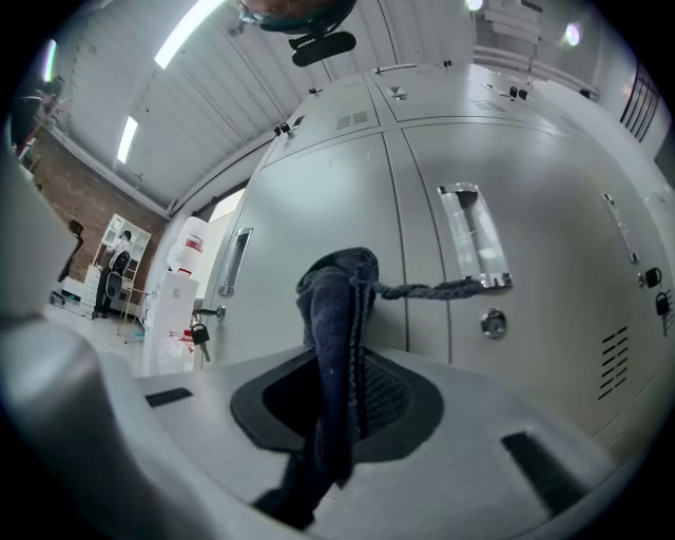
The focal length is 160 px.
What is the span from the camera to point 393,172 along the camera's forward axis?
0.165 meters

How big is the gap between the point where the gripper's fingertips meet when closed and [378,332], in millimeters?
37

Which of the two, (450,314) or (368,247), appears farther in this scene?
(368,247)

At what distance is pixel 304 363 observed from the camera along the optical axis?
76 mm

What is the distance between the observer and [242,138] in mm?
1673

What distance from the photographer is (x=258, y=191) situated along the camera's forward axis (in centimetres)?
26.7

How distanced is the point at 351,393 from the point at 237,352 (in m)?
0.148

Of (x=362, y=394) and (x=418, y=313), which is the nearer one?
(x=362, y=394)

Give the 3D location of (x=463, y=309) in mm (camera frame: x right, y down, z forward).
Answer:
(90, 32, 96)

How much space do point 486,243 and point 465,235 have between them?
0.064 ft

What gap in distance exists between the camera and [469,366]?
80mm

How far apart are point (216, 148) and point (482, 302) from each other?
3.125 metres

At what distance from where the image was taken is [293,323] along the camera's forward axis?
14.1 centimetres

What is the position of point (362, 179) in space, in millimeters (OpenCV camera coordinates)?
(28, -104, 178)

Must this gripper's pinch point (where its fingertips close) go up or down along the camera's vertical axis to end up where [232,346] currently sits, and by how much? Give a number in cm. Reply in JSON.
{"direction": "down", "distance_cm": 4.4}

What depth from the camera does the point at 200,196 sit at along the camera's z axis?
87.77 inches

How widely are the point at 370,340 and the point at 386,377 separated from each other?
0.047 m

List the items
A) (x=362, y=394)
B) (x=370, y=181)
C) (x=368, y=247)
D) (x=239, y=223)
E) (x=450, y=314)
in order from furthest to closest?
(x=239, y=223) → (x=370, y=181) → (x=368, y=247) → (x=450, y=314) → (x=362, y=394)

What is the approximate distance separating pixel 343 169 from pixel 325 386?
0.235 meters

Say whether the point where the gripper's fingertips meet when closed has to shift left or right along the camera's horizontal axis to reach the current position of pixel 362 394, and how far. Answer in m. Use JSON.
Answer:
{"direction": "right", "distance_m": 0.021}

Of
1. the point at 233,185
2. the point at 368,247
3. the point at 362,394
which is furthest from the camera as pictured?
the point at 233,185

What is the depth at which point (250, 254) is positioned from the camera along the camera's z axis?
0.665ft

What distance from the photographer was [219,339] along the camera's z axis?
170 mm

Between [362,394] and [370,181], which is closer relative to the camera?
[362,394]

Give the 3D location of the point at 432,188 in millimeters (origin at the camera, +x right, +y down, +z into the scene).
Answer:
(96, -80, 140)

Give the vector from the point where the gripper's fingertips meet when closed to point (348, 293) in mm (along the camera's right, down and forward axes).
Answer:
(13, -36, -11)

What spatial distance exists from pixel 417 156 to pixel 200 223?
1537 mm
